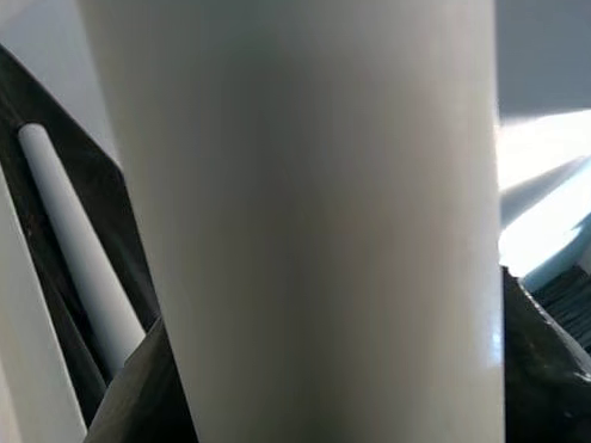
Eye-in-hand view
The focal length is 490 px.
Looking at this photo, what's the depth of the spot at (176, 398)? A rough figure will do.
Somewhere near 0.06 metres.
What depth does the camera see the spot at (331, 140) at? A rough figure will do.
Approximately 0.06 metres.
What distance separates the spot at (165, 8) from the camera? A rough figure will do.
0.05 metres.
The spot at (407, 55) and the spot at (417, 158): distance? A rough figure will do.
roughly 0.01 metres
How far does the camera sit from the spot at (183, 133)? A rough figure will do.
It's about 0.05 metres away.
